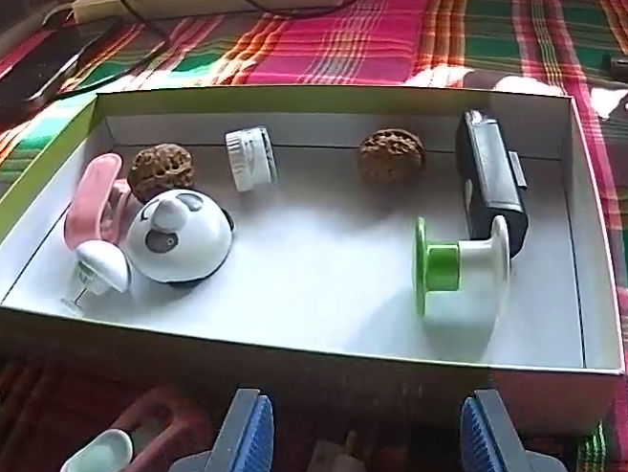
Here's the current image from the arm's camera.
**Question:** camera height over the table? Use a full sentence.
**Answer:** The camera is 0.164 m above the table.

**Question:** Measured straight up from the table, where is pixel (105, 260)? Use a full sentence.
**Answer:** Pixel (105, 260) is 0.023 m above the table.

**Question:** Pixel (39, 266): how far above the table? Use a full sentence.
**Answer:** Measured up from the table, pixel (39, 266) is at 0.000 m.

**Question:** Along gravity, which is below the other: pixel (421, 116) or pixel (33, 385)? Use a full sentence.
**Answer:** The one that's lower is pixel (33, 385).

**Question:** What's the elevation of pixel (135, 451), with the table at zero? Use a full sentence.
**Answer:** Measured up from the table, pixel (135, 451) is at 0.019 m.

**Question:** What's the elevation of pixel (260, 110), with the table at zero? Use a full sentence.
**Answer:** Relative to the table, the height of pixel (260, 110) is 0.024 m.

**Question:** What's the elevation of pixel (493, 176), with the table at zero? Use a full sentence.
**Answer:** Relative to the table, the height of pixel (493, 176) is 0.028 m.

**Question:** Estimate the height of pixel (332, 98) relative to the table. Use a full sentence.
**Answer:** Measured up from the table, pixel (332, 98) is at 0.030 m.

